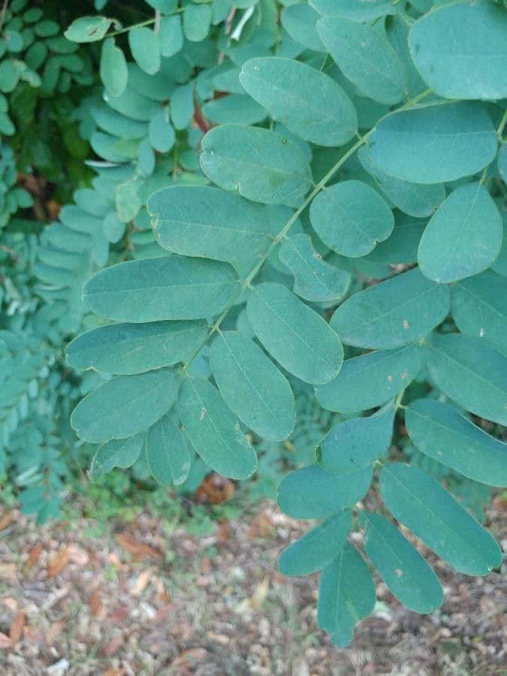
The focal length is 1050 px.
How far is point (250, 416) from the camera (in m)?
0.668
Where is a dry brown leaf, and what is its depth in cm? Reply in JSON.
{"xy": [137, 547], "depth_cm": 129.4}
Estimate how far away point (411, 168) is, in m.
0.626
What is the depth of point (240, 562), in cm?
129.1
